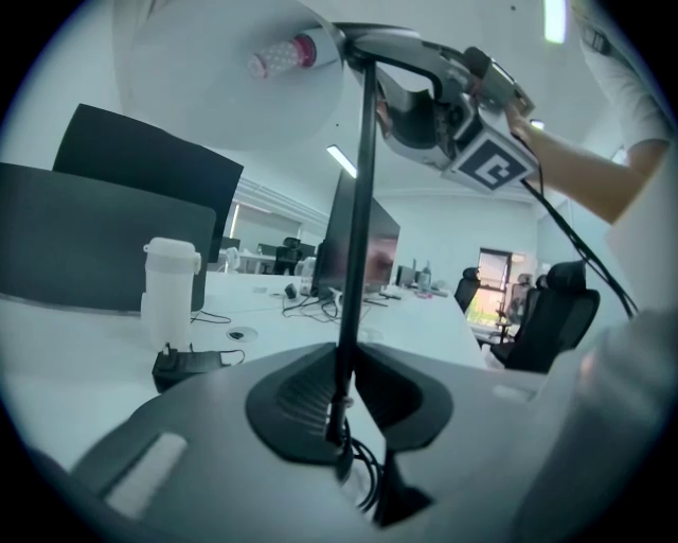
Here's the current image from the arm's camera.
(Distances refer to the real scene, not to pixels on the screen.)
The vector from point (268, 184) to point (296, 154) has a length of 1.0 m.
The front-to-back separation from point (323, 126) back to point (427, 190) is 0.7 m.
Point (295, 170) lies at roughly 3.5 m from the camera.
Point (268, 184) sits 3.1 m from the camera.
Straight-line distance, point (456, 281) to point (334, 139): 4.0 m.
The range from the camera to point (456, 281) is 3.0 m.
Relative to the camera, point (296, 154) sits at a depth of 3.3 m.
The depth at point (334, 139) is 2.9 m.
